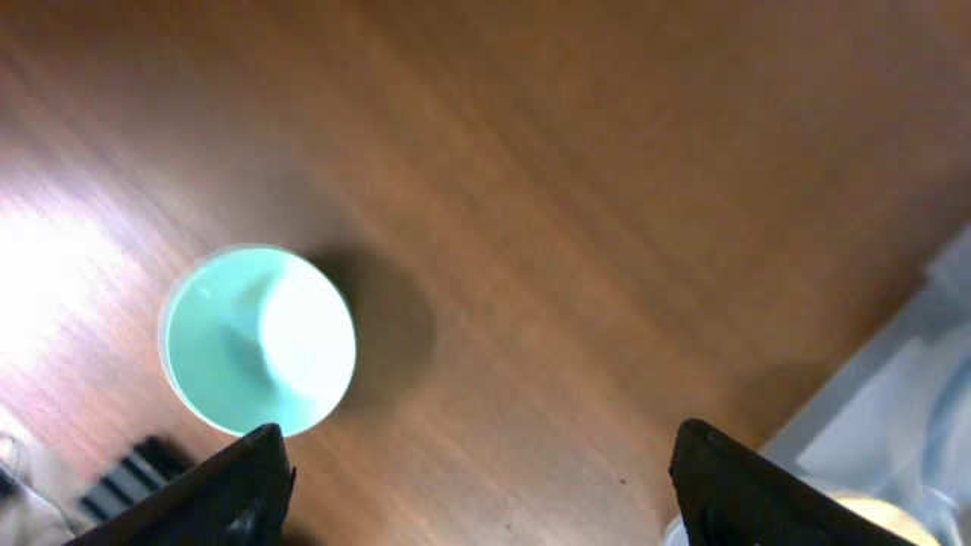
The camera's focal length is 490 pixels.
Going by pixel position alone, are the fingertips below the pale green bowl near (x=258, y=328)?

Yes.

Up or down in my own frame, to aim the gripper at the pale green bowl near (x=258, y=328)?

It's down.

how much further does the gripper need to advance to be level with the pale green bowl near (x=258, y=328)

0.225 m from the fingertips.

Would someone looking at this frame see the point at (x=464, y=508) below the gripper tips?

Yes.

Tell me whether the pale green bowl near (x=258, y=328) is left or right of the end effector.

Left.

